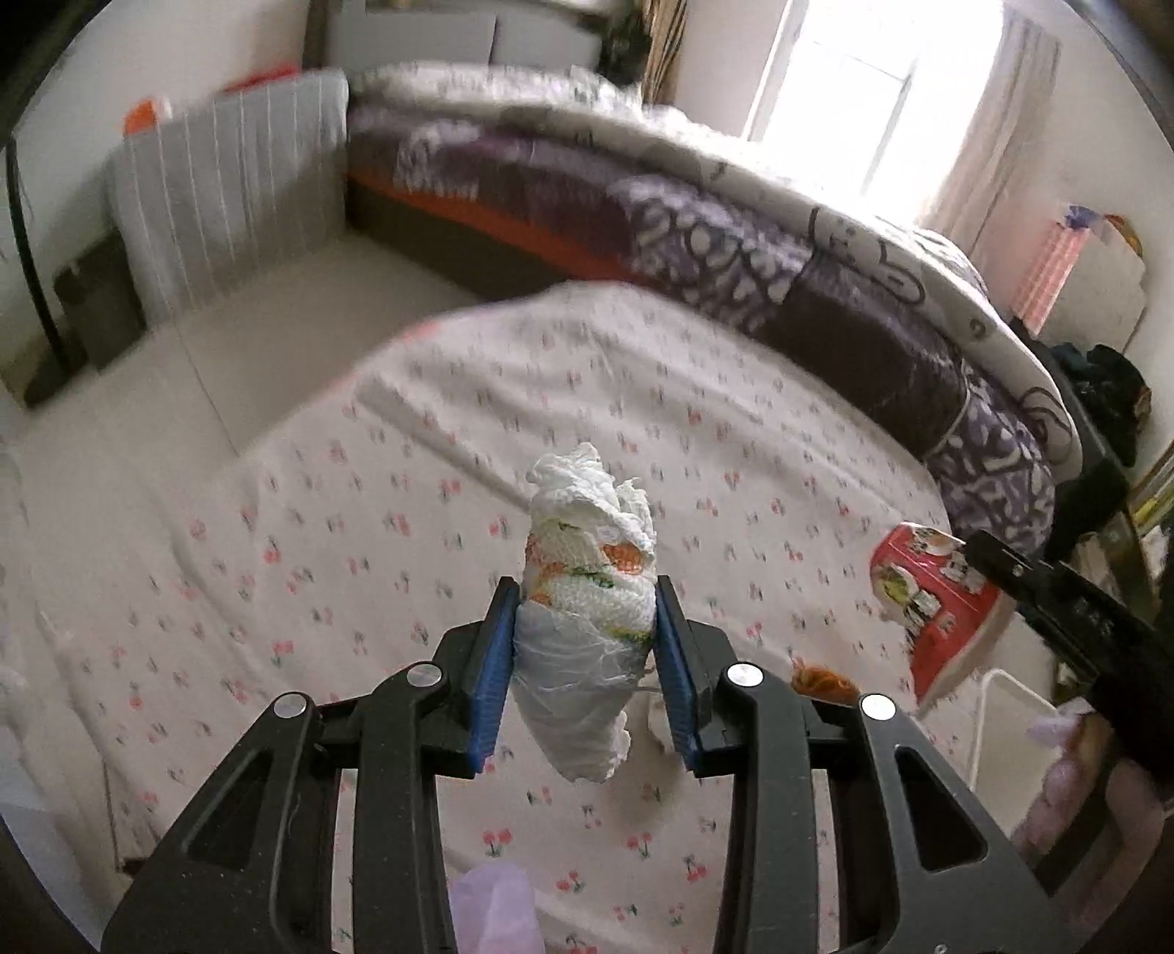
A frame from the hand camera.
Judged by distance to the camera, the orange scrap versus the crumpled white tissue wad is farther.
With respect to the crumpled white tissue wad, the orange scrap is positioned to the right in the frame.
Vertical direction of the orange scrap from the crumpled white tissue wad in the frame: down
